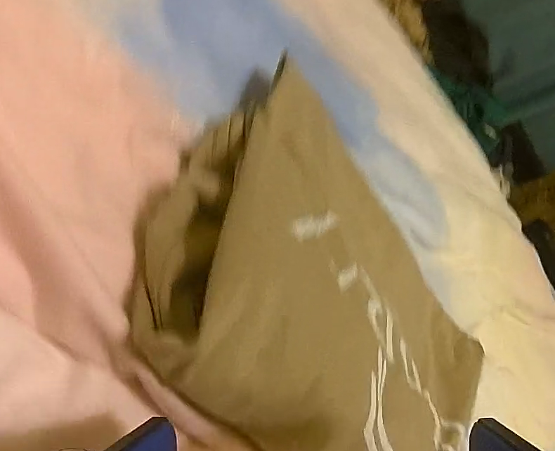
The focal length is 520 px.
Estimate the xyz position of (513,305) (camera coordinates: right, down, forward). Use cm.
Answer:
(31.3, 10.0, 63.9)

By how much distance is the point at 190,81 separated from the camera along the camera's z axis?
269mm

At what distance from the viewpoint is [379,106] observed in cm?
49.9

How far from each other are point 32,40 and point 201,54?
0.375 ft

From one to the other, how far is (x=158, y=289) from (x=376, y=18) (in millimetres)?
544

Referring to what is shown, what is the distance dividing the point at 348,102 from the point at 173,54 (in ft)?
0.67

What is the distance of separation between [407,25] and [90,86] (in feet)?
3.96

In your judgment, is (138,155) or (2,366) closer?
(2,366)

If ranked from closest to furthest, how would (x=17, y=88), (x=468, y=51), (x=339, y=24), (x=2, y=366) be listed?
(x=2, y=366), (x=17, y=88), (x=339, y=24), (x=468, y=51)

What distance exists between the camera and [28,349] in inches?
5.80

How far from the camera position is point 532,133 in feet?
5.80

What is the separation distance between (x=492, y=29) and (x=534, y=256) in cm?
102.7

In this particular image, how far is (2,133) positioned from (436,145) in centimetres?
52.2

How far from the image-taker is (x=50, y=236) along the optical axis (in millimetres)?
167

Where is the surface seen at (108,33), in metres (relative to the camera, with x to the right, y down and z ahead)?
(-0.081, -0.093, 0.229)

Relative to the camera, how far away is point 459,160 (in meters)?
0.66

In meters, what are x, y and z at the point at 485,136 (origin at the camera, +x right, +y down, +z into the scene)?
(0.535, -0.245, 1.286)

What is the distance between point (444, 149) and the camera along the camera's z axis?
0.62 metres

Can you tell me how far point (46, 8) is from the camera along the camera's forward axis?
0.657ft

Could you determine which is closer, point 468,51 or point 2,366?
point 2,366

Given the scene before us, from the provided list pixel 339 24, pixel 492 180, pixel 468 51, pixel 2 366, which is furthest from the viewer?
pixel 468 51

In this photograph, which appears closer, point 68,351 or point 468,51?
point 68,351

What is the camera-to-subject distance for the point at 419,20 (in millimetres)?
1293
